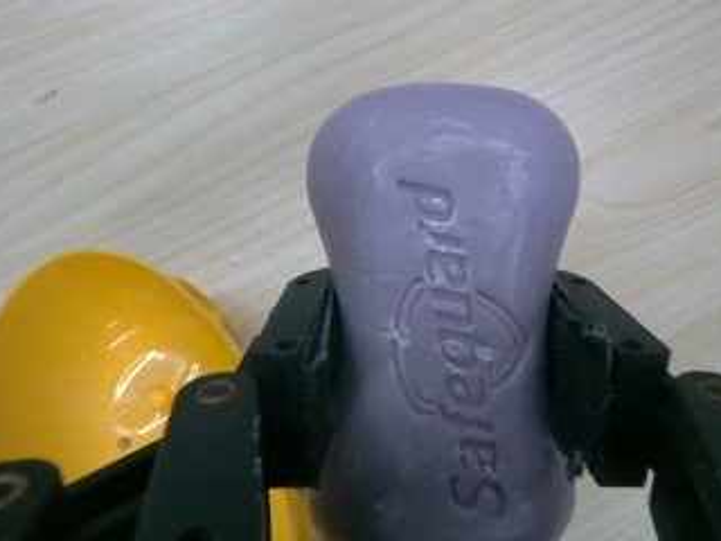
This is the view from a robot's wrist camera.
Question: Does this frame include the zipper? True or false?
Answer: False.

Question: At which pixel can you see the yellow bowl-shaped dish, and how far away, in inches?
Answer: (88,368), 6.4 inches

